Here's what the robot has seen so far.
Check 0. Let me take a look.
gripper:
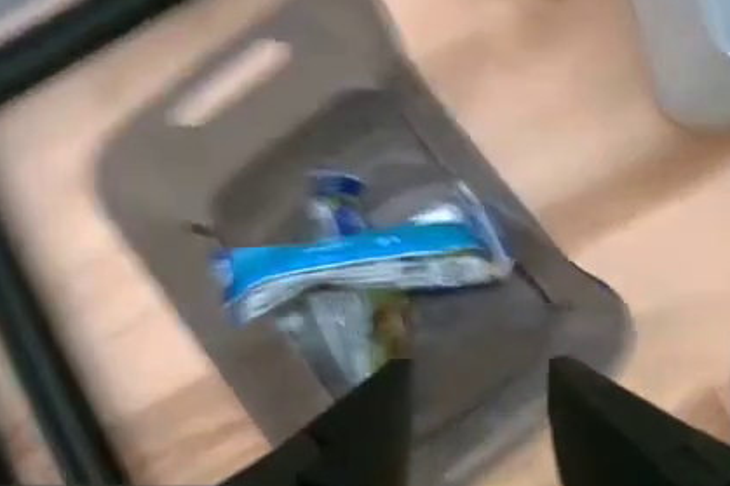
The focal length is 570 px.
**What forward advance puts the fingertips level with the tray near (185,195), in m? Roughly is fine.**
The tray near (185,195) is 0.18 m ahead.

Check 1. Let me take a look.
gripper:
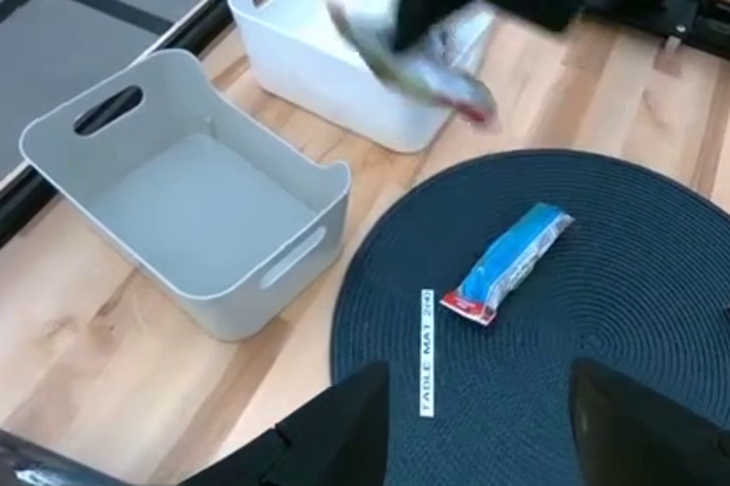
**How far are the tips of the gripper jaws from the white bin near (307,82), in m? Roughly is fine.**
roughly 0.43 m

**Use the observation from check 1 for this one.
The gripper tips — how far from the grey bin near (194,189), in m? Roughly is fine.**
0.41 m.

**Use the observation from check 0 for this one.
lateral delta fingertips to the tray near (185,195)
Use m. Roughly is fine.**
My estimate is 0.13 m left.

